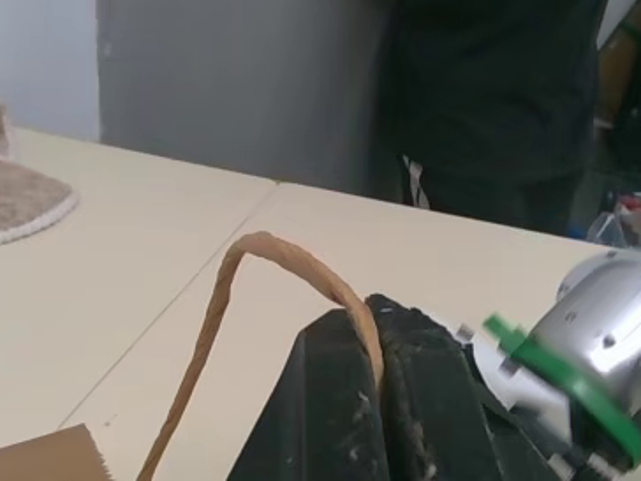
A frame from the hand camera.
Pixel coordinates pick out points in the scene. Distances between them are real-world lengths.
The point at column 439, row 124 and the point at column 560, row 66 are 17.3 cm apart.
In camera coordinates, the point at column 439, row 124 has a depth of 96.7 cm.
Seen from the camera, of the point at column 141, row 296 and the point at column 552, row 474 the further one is the point at column 141, row 296.
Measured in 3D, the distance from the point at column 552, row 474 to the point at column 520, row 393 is 19.2 cm.
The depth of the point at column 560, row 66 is 92.8 cm.
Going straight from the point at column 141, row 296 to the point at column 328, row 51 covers 55.4 cm.
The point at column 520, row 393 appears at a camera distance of 24.7 cm.
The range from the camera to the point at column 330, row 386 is 6.8 cm.
